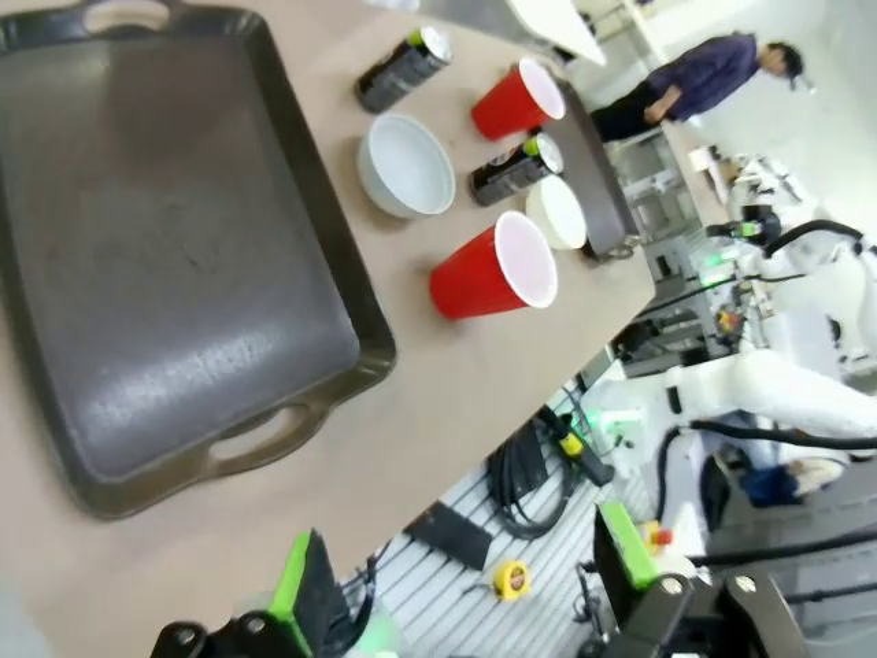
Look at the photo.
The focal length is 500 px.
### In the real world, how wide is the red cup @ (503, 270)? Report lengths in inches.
In reality, the red cup @ (503, 270) is 3.1 inches wide.

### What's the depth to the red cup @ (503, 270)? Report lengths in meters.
The z-distance from the camera to the red cup @ (503, 270) is 0.435 meters.

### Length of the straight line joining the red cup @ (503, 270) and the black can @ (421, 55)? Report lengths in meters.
The 3D distance between the red cup @ (503, 270) and the black can @ (421, 55) comes to 0.231 meters.

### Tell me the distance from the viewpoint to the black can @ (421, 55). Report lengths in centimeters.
The black can @ (421, 55) appears at a camera distance of 43.7 centimeters.

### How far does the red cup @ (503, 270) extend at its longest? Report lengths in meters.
The longest measurement of the red cup @ (503, 270) is around 0.126 meters.

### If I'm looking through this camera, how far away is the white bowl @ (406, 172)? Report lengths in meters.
The white bowl @ (406, 172) is at a depth of 0.513 meters.

